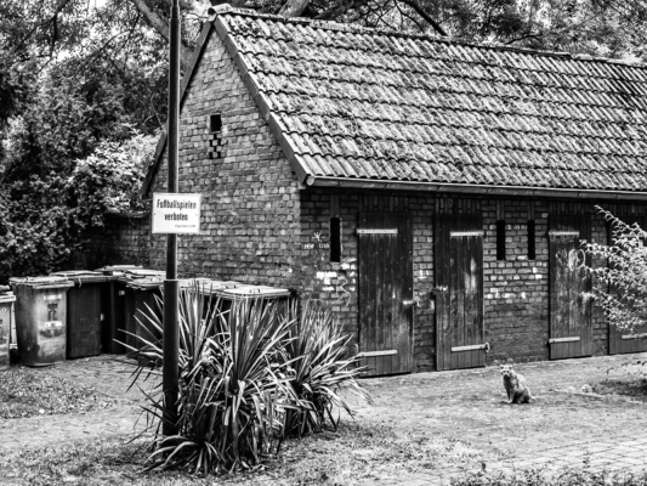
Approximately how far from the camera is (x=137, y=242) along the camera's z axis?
1841cm

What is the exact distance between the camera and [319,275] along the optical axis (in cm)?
1399

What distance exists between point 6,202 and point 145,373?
22.1ft

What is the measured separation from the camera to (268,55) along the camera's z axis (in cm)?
1534

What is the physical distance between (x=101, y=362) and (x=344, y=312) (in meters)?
4.08

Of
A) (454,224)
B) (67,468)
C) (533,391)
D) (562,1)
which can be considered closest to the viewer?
(67,468)

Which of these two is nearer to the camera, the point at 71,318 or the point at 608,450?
the point at 608,450

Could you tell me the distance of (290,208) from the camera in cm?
1407

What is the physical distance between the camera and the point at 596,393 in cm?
1280

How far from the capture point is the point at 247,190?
49.8 feet

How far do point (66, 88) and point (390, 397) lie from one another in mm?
12981

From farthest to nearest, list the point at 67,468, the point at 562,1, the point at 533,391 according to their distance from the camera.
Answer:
the point at 562,1
the point at 533,391
the point at 67,468

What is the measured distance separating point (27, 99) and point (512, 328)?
1033 cm

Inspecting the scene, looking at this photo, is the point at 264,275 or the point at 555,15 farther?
the point at 555,15

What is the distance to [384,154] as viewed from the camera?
14.7m

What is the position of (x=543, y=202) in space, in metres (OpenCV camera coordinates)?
(3.80, -0.70, 16.64)

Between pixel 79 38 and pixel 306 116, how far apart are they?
1641cm

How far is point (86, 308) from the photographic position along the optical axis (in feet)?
51.1

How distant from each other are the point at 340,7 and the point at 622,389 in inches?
688

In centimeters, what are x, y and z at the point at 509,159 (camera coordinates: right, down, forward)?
(312, -140, 1617)

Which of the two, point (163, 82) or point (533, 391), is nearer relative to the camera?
point (533, 391)

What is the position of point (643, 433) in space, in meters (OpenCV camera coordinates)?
(3.26, 1.93, 9.79)

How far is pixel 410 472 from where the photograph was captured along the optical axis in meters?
8.18
